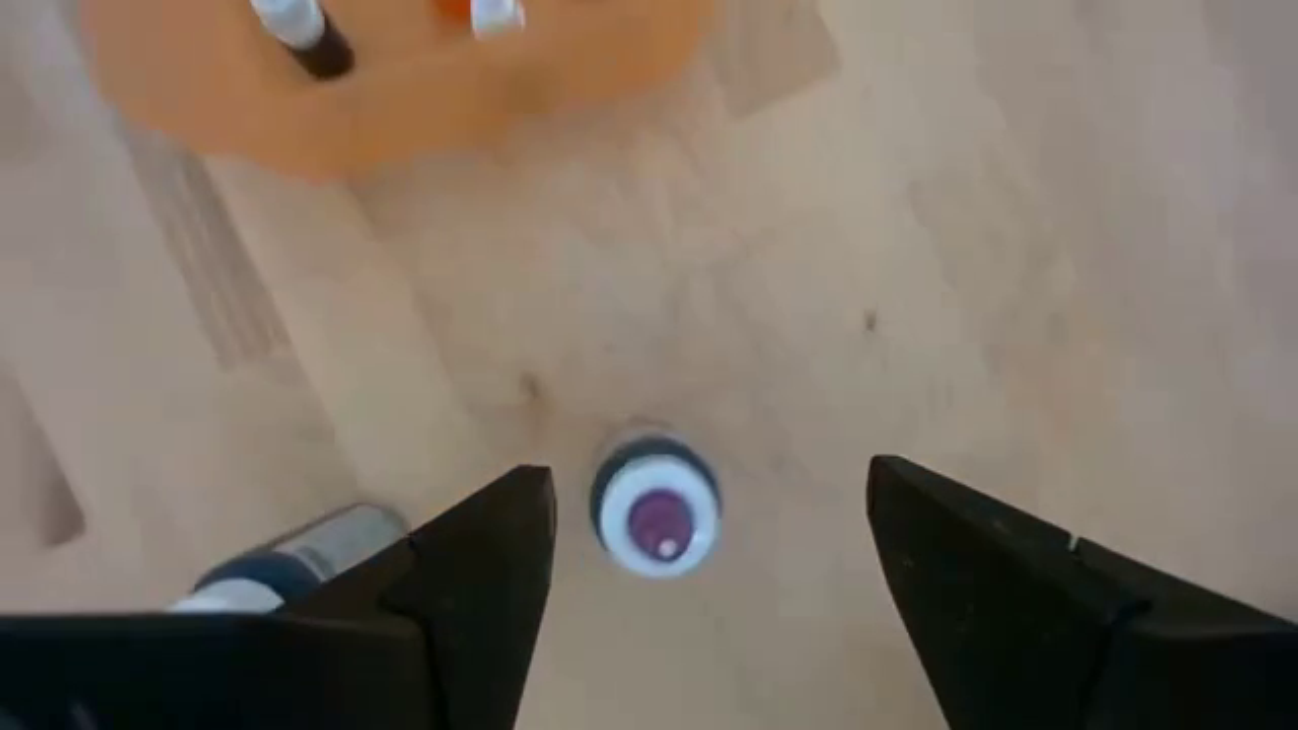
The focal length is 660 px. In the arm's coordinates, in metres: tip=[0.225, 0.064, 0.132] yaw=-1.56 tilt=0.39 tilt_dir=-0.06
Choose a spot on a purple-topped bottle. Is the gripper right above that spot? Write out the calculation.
Purple-topped bottle: pixel (658, 509)
Spot straight below the gripper: (670, 428)
Error right in the image ≈ -0.008 m
Error up in the image ≈ -0.012 m
Image right, in the arm's axes = (cos(yaw), sin(yaw)) = (cos(-1.56), sin(-1.56)) = (0.011, -1.000)
Image up, in the arm's axes = (-sin(yaw), cos(yaw)) = (1.000, 0.011)
Move = error right × image right + error up × image up = -0.008 × (0.011, -1.000) + (-0.012) × (1.000, 0.011) = (-0.012, 0.008) m
Goal = tip + move = (0.225, 0.064) + (-0.012, 0.008) = (0.213, 0.072) m
Distance to move = √((-0.012)² + 0.008²) = 0.014 m
Lined up (within 0.02 m)? 0.014 < 0.02, so yes
